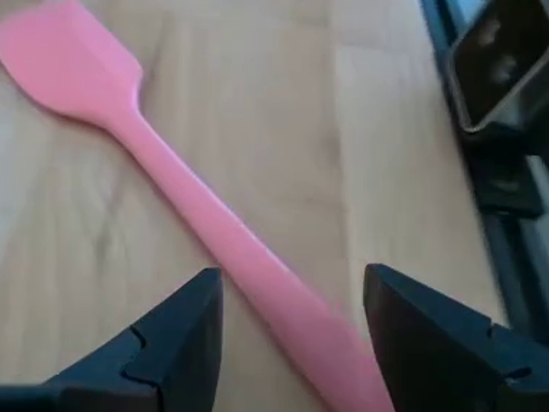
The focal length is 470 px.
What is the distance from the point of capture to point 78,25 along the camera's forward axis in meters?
0.17

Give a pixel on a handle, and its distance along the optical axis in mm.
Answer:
(258,275), 129 mm

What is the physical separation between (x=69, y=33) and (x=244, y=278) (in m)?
0.12

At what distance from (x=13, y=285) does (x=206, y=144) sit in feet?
0.24

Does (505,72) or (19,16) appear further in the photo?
(19,16)

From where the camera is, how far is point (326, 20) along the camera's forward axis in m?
0.21

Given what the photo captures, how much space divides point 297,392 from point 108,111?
105mm

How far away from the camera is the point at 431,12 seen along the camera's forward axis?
0.747ft

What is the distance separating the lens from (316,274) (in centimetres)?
13.6

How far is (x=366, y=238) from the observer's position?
14.6cm

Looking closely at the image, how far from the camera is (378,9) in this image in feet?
0.72

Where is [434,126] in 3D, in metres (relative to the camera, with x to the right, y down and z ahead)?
(0.061, -0.031, 0.181)

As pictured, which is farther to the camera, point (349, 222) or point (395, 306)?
point (349, 222)

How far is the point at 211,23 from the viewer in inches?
7.59

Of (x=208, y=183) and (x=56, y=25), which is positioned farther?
(x=56, y=25)

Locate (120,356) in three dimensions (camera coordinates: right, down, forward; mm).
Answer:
(-22, 21, 64)

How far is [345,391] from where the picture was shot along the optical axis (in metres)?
0.12

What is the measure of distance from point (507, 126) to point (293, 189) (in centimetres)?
6.7
